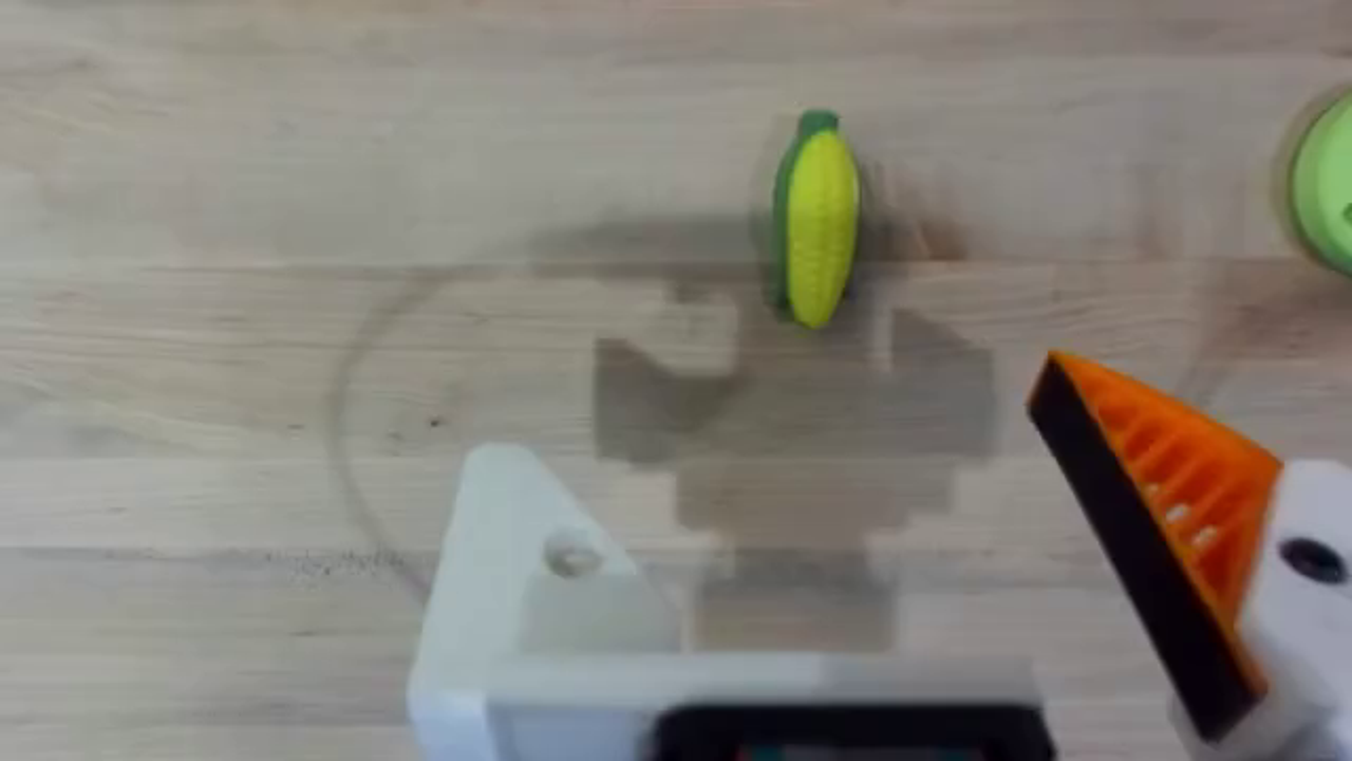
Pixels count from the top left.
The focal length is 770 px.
Operator: Grasp planning: width of the vegetable seen at 818,218 (cm)?
Robot: 3.9
Operator: please estimate depth for the vegetable seen at 818,218
Answer in cm.
Robot: 32.8
Operator: Along whichever side is longest, how long is the vegetable seen at 818,218 (cm)?
Robot: 9.6
